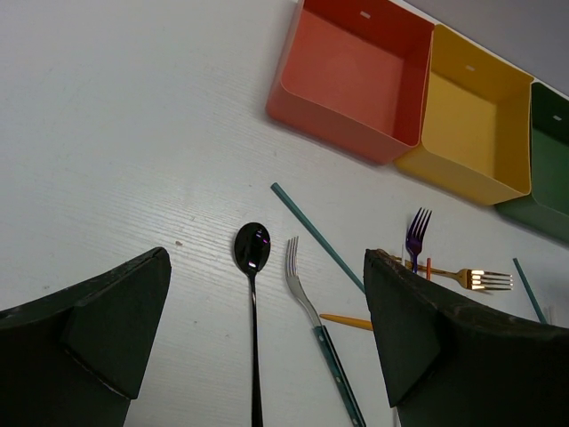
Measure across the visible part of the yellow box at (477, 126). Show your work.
Real size ≈ 21.1 cm
Endpoints: (457, 194), (498, 58)
Apparent size = √((498 - 457)² + (194 - 58)²) = 142 px
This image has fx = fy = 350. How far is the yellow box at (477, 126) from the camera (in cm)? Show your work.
Depth = focal length · real size / apparent size = 350 · 21.1 / 142 = 52.0 cm
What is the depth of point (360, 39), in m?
0.51
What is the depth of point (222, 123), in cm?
40.3
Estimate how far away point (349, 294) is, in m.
0.40
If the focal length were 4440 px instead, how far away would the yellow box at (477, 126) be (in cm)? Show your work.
Depth = focal length · real size / apparent size = 4440 · 21.1 / 142 = 659.7 cm
